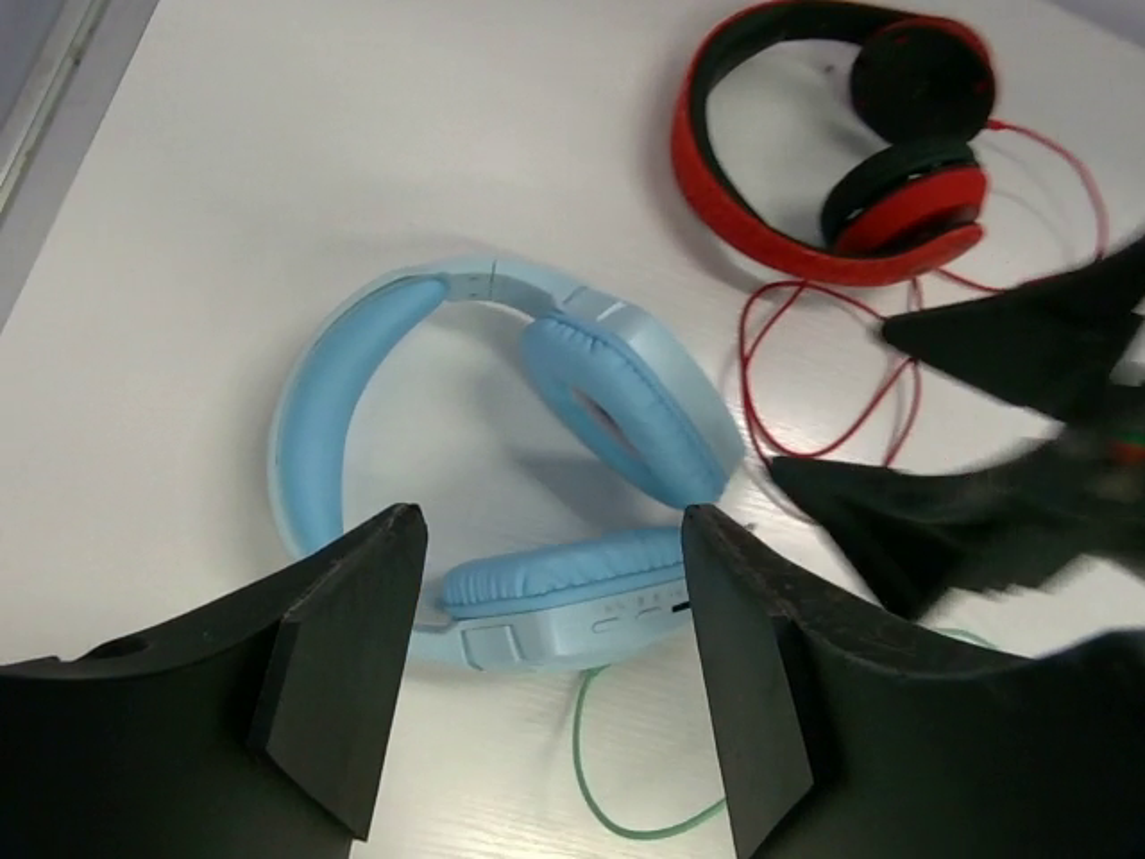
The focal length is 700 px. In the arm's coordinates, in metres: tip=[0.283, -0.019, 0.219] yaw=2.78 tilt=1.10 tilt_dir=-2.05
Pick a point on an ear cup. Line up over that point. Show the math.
Ear cup: pixel (550, 577)
Going straight down, the gripper lands at: (471, 551)
Gap right in the image ≈ 0.023 m
Gap up in the image ≈ -0.013 m
Image right, in the arm's axes = (cos(yaw), sin(yaw)) = (cos(2.78), sin(2.78)) = (-0.935, 0.354)
Image up, in the arm's axes = (-sin(yaw), cos(yaw)) = (-0.354, -0.935)
Move = gap right * image right + gap up * image up = 0.023 * (-0.935, 0.354) + (-0.013) * (-0.354, -0.935) = (-0.017, 0.020) m
Goal = tip + move = (0.283, -0.019) + (-0.017, 0.020) = (0.266, 0.001) m
Distance to move = sqrt((-0.017)^2 + 0.020^2) = 0.026 m
Already lined up (within 0.02 m)? 0.026 >= 0.02, so no
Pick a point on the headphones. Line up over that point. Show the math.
Headphones: pixel (900, 215)
Going straight down, the gripper lands at: (471, 551)
Gap right in the image ≈ 0.212 m
Gap up in the image ≈ 0.171 m
Image right, in the arm's axes = (cos(yaw), sin(yaw)) = (cos(2.78), sin(2.78)) = (-0.935, 0.354)
Image up, in the arm's axes = (-sin(yaw), cos(yaw)) = (-0.354, -0.935)
Move = gap right * image right + gap up * image up = 0.212 * (-0.935, 0.354) + 0.171 * (-0.354, -0.935) = (-0.259, -0.085) m
Goal = tip + move = (0.283, -0.019) + (-0.259, -0.085) = (0.024, -0.104) m
Distance to move = sqrt((-0.259)^2 + (-0.085)^2) = 0.273 m
Already lined up (within 0.02 m)? 0.273 >= 0.02, so no
